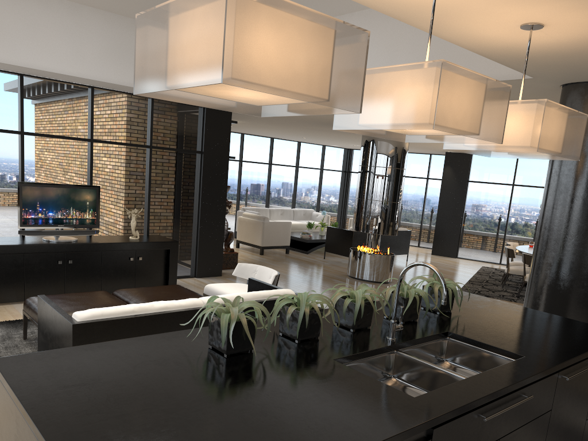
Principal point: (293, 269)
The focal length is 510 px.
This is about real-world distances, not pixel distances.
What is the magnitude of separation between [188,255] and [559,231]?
5.67 metres

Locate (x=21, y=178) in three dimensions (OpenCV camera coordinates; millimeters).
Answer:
(-3457, -1145, 6432)

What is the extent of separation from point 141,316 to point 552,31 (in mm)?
3119

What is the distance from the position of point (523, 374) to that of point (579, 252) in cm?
243

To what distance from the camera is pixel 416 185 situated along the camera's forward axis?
15.0m

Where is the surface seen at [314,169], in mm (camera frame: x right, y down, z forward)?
(605, -2949, 15038)

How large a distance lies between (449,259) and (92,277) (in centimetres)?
932

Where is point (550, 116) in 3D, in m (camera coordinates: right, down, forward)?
(1.29, -0.77, 2.54)

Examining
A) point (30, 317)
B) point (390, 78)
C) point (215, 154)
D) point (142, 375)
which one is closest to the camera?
point (142, 375)

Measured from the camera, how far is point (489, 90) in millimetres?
2132

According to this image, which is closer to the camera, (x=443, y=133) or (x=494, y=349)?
(x=443, y=133)

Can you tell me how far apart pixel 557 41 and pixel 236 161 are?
10752 mm

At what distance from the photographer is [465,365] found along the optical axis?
2.67m

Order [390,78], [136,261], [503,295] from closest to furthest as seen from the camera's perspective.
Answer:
1. [390,78]
2. [136,261]
3. [503,295]

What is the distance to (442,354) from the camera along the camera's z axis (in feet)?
9.01

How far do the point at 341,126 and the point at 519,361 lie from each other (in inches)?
53.5

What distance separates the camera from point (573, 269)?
13.6 ft

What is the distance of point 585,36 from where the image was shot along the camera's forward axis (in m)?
2.87

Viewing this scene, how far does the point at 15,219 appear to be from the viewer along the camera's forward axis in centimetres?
652

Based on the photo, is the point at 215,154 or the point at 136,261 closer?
the point at 136,261

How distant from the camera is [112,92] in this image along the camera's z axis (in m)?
7.00

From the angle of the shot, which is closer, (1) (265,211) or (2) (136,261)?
(2) (136,261)

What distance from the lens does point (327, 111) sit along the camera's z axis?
177 centimetres
